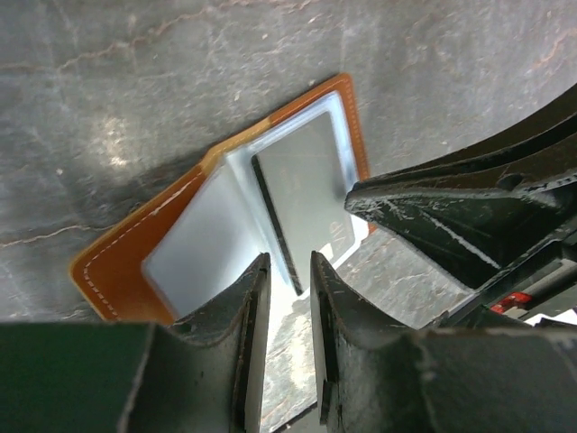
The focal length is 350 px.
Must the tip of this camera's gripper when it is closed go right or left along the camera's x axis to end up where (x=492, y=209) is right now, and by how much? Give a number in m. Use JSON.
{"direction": "right", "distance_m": 0.089}

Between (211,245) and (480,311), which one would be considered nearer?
(211,245)

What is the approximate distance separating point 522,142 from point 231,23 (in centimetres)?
12.8

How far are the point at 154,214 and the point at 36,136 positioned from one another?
0.144 ft

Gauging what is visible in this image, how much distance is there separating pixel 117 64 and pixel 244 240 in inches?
3.36

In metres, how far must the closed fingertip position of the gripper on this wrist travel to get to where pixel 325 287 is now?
0.046

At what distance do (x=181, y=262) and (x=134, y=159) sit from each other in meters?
0.044

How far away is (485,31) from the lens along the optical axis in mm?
287

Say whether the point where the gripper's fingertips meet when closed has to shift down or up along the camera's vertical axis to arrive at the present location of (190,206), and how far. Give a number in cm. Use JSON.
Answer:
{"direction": "up", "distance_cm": 2.4}

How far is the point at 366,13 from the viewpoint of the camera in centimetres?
18.8

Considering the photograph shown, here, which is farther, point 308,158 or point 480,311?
point 480,311

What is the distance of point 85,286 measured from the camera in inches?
4.86

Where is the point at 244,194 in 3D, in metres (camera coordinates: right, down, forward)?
(-0.022, -0.010, 0.158)

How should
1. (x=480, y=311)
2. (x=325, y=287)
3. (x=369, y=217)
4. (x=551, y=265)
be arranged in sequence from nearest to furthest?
1. (x=325, y=287)
2. (x=551, y=265)
3. (x=369, y=217)
4. (x=480, y=311)

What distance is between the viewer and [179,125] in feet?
0.446

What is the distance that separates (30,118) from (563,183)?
6.84 inches

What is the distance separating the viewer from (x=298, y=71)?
0.550ft

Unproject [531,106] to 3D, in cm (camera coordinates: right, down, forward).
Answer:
(28.3, -13.2, 41.7)

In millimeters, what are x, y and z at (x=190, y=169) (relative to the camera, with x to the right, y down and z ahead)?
(-42, -19, 142)

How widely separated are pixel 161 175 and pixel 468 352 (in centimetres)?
12.7

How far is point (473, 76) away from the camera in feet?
0.964

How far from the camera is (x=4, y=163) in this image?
0.338 feet

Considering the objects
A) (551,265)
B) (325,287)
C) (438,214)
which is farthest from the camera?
(438,214)

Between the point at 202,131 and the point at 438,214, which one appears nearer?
the point at 202,131

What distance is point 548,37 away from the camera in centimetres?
39.3

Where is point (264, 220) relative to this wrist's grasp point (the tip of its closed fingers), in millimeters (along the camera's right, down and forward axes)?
(-12, -18, 17)

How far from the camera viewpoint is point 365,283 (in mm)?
262
